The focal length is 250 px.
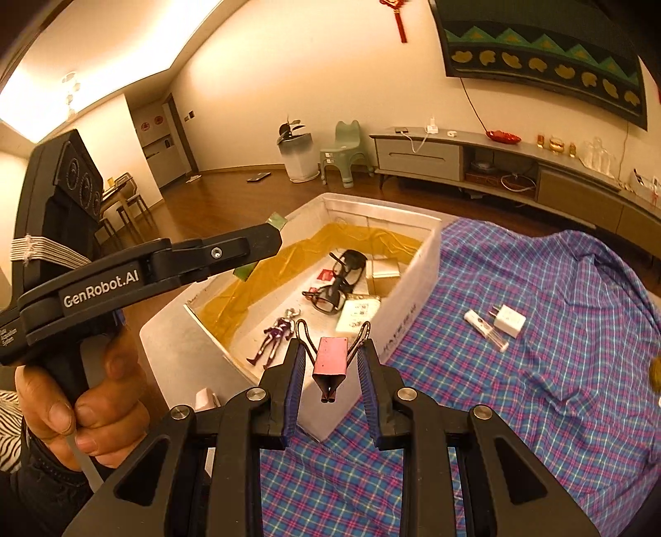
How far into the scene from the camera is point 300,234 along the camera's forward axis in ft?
1.42

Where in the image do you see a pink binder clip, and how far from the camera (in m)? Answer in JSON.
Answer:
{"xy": [330, 359], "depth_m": 0.116}

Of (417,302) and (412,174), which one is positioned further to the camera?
(412,174)

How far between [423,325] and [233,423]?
0.33 meters

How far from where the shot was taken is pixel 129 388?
0.334 feet

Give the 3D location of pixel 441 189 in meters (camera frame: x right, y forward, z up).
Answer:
(0.826, 1.683, 0.677)

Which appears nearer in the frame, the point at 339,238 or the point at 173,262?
the point at 173,262

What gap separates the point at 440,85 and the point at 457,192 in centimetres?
80.3

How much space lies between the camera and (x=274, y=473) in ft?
0.75

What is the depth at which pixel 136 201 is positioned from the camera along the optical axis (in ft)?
9.79

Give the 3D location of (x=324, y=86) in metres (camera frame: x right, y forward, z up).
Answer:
(-0.053, 1.789, 1.723)

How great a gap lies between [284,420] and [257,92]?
3.23 meters

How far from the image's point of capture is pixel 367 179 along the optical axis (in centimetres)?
205.1

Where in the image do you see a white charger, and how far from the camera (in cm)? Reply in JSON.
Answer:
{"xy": [510, 320], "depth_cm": 28.9}

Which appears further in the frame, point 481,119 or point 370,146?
point 370,146

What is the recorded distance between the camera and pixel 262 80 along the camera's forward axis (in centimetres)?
210.2

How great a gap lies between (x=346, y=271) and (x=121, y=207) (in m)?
4.01

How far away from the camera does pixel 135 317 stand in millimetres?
1319

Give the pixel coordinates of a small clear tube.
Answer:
[485, 324]

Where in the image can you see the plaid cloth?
(536, 393)

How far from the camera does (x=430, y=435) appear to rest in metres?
0.06
